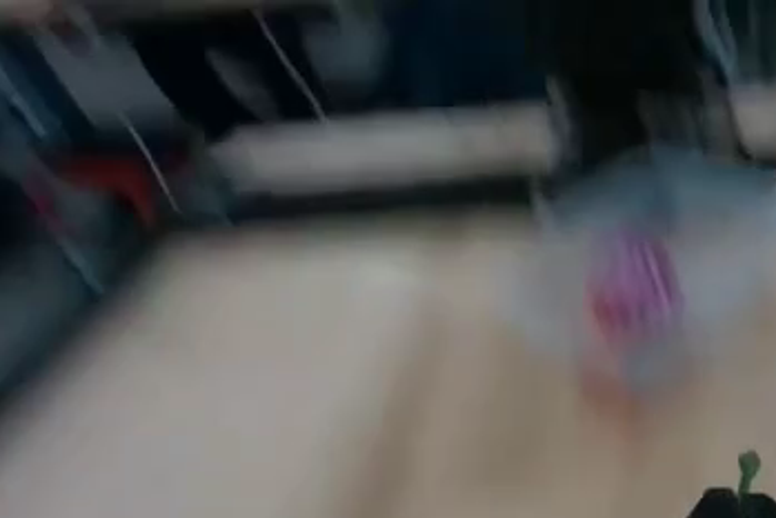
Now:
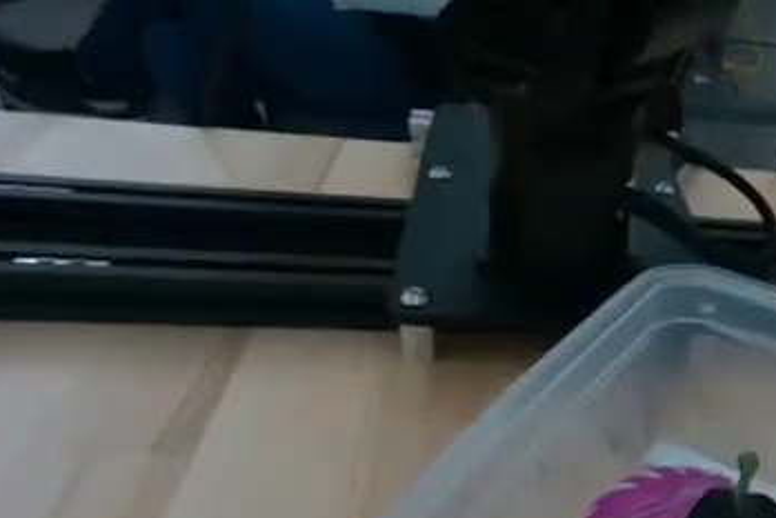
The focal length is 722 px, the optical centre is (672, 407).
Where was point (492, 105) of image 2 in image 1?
moved
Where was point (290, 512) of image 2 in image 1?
[497, 300]
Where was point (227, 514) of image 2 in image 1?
[474, 301]
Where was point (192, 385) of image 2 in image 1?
[458, 258]
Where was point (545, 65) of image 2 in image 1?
moved
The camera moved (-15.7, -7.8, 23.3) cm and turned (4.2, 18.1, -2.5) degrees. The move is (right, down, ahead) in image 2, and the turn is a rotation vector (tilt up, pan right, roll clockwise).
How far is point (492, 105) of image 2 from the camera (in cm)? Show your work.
Match in image 1: it moved, so can't triangulate
Estimated depth ≈ 23.8 cm
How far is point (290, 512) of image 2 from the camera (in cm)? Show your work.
Match in image 1: (497, 300)
Lens distortion: small
With the camera's turn undone = (497, 300) rotated by (-4.2, -18.1, 2.5) degrees = (233, 329)
Parallax in y = 329 − 512 = -183 px
Pixels from centre = 329 − 407 = -78 px
Depth = (focal length × move down − pixels from centre × move ahead) / parallax = (722 × (-7.8) − (-78) × 23.3) / (-183) = (-5631.6 − (-1817.4)) / (-183) = -3814.2 / (-183) = 20.8 cm
